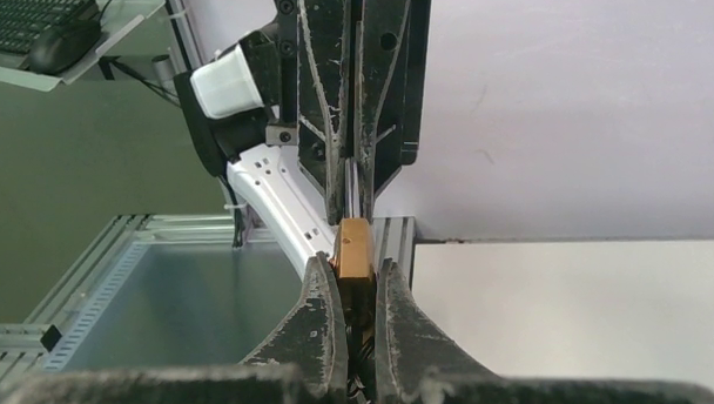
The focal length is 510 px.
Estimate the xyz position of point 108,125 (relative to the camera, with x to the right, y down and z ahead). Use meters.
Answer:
(-0.522, -0.161, 1.077)

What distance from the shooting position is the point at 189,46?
2.353 ft

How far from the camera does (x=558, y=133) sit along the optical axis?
73.6 centimetres

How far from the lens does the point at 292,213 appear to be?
0.555 meters

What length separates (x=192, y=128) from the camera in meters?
0.578

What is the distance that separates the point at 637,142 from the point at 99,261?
89.0 cm

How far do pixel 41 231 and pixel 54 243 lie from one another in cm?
4.3

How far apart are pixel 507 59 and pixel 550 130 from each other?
5.07 inches

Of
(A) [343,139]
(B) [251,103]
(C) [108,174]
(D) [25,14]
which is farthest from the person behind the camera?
(C) [108,174]

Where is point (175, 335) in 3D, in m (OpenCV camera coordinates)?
(-0.256, 0.189, 0.717)

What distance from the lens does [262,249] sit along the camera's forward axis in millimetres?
850

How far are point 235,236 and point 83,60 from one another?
1.183ft

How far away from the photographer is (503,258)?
75.3 cm

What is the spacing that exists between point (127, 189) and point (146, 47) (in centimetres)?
55.1

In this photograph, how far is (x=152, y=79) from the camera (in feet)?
2.473

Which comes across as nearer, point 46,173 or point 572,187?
point 572,187

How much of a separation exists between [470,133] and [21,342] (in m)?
0.720

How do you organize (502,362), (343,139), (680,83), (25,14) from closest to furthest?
(343,139)
(502,362)
(680,83)
(25,14)

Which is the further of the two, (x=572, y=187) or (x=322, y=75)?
(x=572, y=187)

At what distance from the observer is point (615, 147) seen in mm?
734

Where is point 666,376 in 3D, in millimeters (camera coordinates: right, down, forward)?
(352, 198, 558)

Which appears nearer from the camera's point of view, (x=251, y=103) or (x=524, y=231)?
(x=251, y=103)

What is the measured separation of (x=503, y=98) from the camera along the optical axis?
0.720 meters
